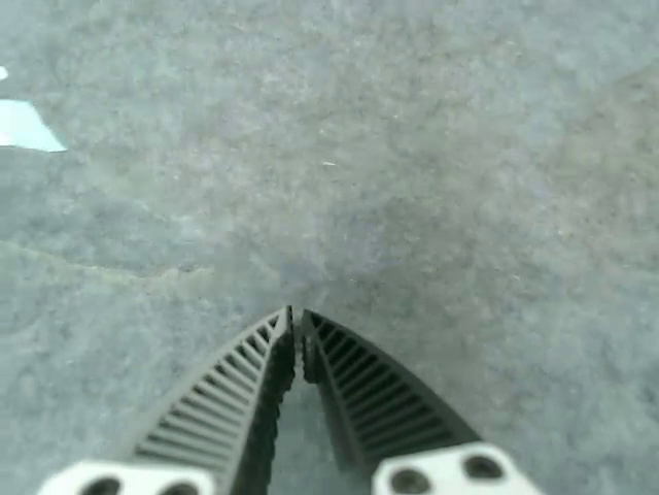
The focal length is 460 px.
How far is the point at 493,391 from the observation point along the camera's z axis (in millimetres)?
149

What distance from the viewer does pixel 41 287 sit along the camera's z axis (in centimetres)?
13.7

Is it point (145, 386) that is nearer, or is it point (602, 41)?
point (145, 386)

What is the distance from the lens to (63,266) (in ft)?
0.46

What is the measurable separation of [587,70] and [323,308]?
14.3 cm

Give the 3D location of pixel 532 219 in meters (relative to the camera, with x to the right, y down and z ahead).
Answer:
(0.073, -0.011, 0.166)

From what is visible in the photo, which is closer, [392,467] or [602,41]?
[392,467]

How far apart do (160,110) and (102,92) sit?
0.064 ft

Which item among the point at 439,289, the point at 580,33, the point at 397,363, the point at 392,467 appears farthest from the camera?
the point at 580,33

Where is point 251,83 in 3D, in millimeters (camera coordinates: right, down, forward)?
(-27, -58, 164)

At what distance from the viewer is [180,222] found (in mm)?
148

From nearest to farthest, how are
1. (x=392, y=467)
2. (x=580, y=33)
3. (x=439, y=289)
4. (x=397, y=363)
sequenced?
(x=392, y=467), (x=397, y=363), (x=439, y=289), (x=580, y=33)

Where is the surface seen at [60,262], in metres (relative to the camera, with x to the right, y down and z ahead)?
(-0.080, 0.004, 0.140)

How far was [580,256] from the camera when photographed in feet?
0.54

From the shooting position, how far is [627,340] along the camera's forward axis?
159 millimetres

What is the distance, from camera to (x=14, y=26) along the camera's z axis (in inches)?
6.17

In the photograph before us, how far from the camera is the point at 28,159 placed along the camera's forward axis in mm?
146

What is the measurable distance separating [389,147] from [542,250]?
0.06 m

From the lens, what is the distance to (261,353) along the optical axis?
0.362ft

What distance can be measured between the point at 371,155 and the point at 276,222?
1.64 inches

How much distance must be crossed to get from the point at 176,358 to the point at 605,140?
0.17m

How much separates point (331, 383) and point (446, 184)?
0.09 meters

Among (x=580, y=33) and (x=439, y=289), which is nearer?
(x=439, y=289)
